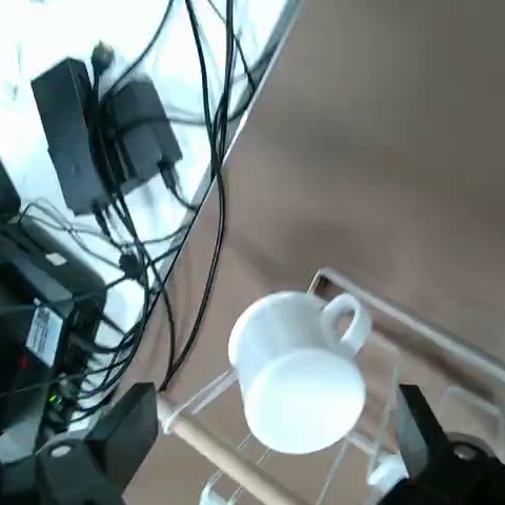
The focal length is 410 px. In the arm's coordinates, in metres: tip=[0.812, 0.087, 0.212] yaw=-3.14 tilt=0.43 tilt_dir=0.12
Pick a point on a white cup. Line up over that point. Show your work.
White cup: pixel (297, 370)
Spot straight below the gripper: (365, 310)
Gap right in the picture ~ -0.016 m
Gap up in the picture ~ -0.016 m
Picture right, in the arm's axes = (cos(yaw), sin(yaw)) = (cos(-3.14), sin(-3.14)) = (-1.000, -0.002)
Picture up, in the arm's axes = (-sin(yaw), cos(yaw)) = (0.002, -1.000)
Move = gap right * picture right + gap up * picture up = -0.016 * (-1.000, -0.002) + (-0.016) * (0.002, -1.000) = (0.016, 0.016) m
Goal = tip + move = (0.812, 0.087) + (0.016, 0.016) = (0.828, 0.103) m
Length of the move = sqrt(0.016**2 + 0.016**2) = 0.023 m
Lined up before the move (within 0.02 m)? 0.023 >= 0.02, so no
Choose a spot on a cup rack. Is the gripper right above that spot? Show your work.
Cup rack: pixel (436, 359)
Spot straight below the gripper: (365, 310)
Gap right in the picture ~ 0.033 m
Gap up in the picture ~ -0.068 m
Picture right, in the arm's axes = (cos(yaw), sin(yaw)) = (cos(-3.14), sin(-3.14)) = (-1.000, -0.002)
Picture up, in the arm's axes = (-sin(yaw), cos(yaw)) = (0.002, -1.000)
Move = gap right * picture right + gap up * picture up = 0.033 * (-1.000, -0.002) + (-0.068) * (0.002, -1.000) = (-0.033, 0.068) m
Goal = tip + move = (0.812, 0.087) + (-0.033, 0.068) = (0.779, 0.155) m
Length of the move = sqrt((-0.033)**2 + 0.068**2) = 0.076 m
Lined up (within 0.02 m)? 0.076 >= 0.02, so no
